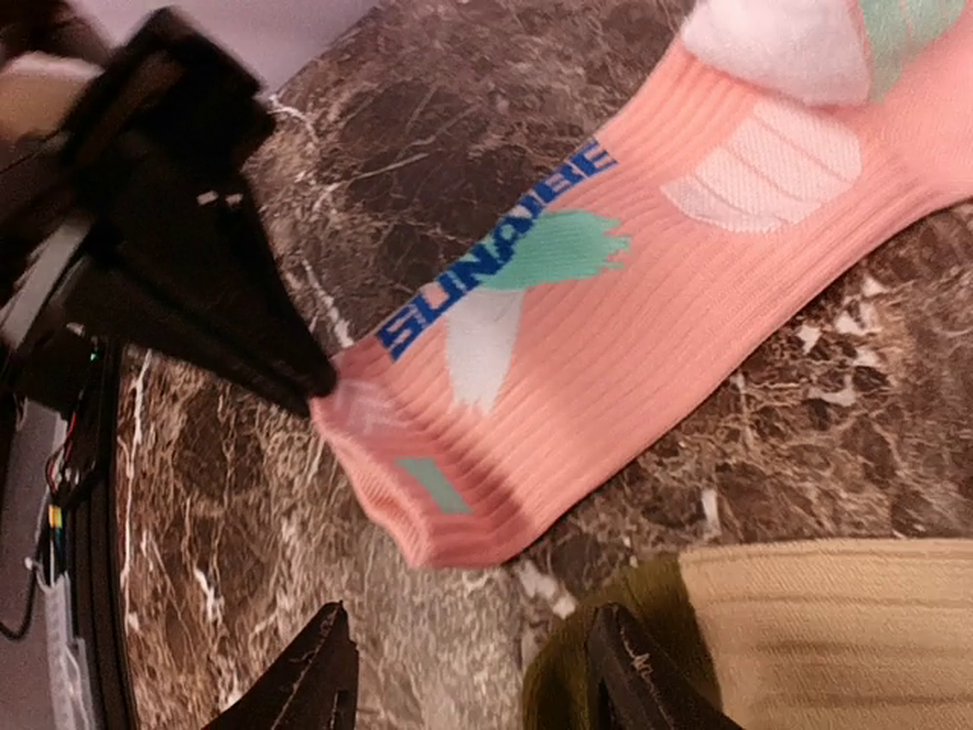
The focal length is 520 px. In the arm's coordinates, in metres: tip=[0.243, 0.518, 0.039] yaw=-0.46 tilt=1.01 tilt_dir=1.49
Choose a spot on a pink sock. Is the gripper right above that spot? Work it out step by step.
Pink sock: pixel (721, 201)
Spot straight below the gripper: (534, 625)
Gap right in the image ≈ 0.065 m
Gap up in the image ≈ 0.100 m
Image right, in the arm's axes = (cos(yaw), sin(yaw)) = (cos(-0.46), sin(-0.46)) = (0.896, -0.444)
Image up, in the arm's axes = (-sin(yaw), cos(yaw)) = (0.444, 0.896)
Move = gap right × image right + gap up × image up = 0.065 × (0.896, -0.444) + 0.100 × (0.444, 0.896) = (0.103, 0.061) m
New position = tip + move = (0.243, 0.518) + (0.103, 0.061) = (0.346, 0.579) m
Distance to move = √(0.103² + 0.061²) = 0.120 m
Lined up (within 0.02 m)? 0.120 ≥ 0.02, so no
